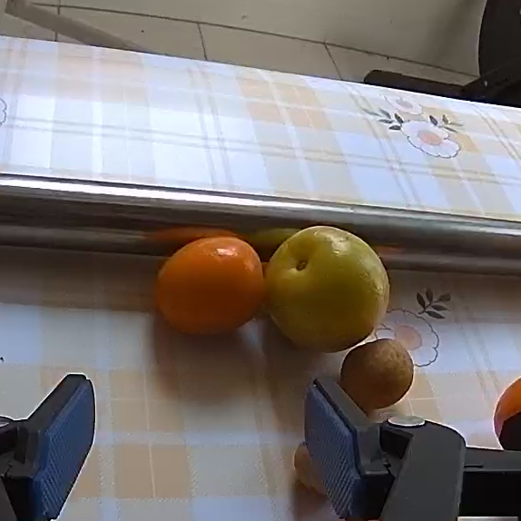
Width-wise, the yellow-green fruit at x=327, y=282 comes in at four centimetres.
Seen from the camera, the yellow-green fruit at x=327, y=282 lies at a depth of twenty-four centimetres.
